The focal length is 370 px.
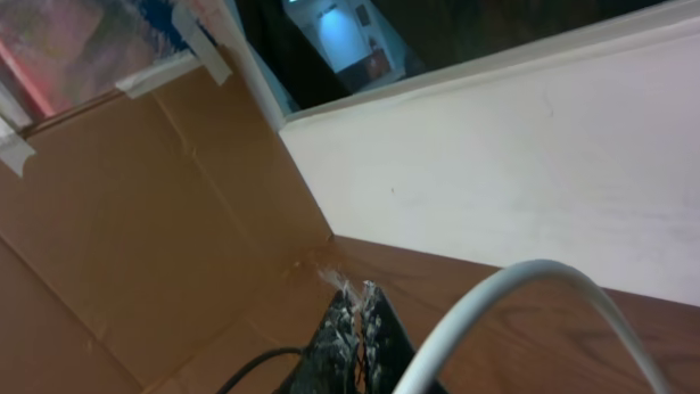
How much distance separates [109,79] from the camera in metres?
0.849

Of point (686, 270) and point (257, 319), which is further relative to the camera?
point (257, 319)

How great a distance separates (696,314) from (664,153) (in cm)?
22.5

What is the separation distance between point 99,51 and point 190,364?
751 mm

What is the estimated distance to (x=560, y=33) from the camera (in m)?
0.481

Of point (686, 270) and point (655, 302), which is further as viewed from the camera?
point (655, 302)

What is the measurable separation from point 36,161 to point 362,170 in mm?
651

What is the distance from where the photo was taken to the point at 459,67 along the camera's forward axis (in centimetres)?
56.2

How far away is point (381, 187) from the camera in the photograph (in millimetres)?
806

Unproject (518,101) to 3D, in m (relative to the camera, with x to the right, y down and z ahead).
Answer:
(0.225, -0.127, 0.489)

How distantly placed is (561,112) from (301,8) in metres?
0.594

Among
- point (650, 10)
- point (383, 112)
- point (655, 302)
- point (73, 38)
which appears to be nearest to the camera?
point (650, 10)

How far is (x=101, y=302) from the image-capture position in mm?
787

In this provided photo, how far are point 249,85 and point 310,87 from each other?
158 millimetres

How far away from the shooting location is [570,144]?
1.539 feet

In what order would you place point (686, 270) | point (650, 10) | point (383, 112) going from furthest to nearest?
point (383, 112), point (686, 270), point (650, 10)

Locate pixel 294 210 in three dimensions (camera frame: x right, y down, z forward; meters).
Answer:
(-0.155, 0.036, 1.033)

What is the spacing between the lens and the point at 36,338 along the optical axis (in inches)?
28.88

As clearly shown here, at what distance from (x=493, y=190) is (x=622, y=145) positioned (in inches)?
7.69

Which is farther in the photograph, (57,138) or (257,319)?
(257,319)

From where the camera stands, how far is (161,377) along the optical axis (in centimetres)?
85.6

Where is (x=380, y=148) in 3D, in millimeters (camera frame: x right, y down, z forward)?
(62, -97, 740)

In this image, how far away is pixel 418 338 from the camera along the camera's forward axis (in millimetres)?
628
